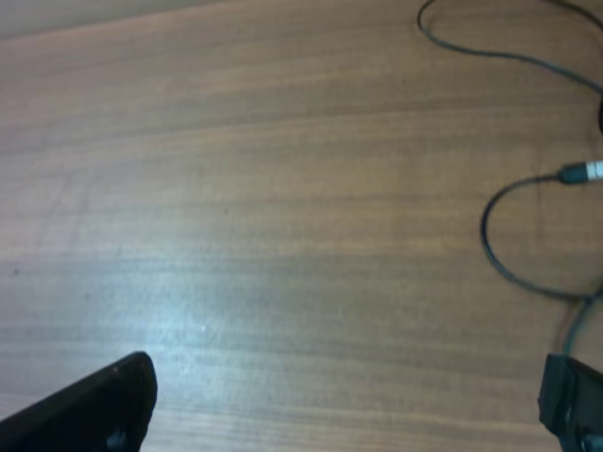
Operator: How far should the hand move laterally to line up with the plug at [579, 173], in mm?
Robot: 176 mm right, roughly.
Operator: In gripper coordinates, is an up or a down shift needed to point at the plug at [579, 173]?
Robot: Move the gripper down.
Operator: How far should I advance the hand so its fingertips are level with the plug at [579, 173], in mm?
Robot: 236 mm from the fingertips.
